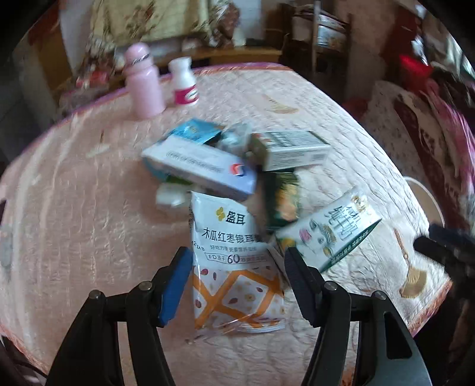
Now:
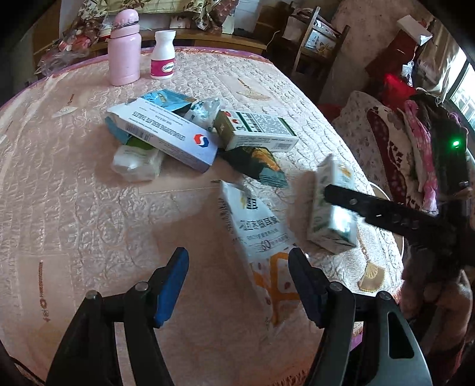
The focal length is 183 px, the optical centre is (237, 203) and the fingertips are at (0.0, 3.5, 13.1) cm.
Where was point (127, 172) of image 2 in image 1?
[171, 209]
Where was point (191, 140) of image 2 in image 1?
[228, 171]
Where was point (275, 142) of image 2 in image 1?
[310, 154]
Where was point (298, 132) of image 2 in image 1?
[330, 141]
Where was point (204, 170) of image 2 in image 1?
[244, 199]
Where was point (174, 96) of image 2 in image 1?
[203, 125]
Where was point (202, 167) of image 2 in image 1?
[242, 196]
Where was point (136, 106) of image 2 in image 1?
[169, 144]
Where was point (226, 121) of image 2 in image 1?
[259, 141]
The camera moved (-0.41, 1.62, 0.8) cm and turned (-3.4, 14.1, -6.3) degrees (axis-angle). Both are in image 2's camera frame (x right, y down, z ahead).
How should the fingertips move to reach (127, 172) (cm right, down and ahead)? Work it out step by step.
In image 1: (171, 209)
Lens distortion: too large to triangulate
Estimated depth ~ 15.4 cm
Right of the camera ~ -10.8 cm
Down from the camera ~ -3.1 cm
From the fingertips = (right, down, depth) - fingertips = (-10.8, -3.1, 15.4) - (0.0, 3.5, 13.1) = (-10.8, -6.6, 2.3) cm
Between the fingers? no
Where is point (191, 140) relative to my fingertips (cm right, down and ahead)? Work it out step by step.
In image 1: (228, 171)
Lens distortion: too large to triangulate
Estimated depth ~ 17.3 cm
Right of the camera ~ -4.7 cm
Down from the camera ~ -6.4 cm
From the fingertips = (right, down, depth) - fingertips = (-4.7, -6.4, 17.3) - (0.0, 3.5, 13.1) = (-4.7, -9.9, 4.2) cm
Between the fingers? no
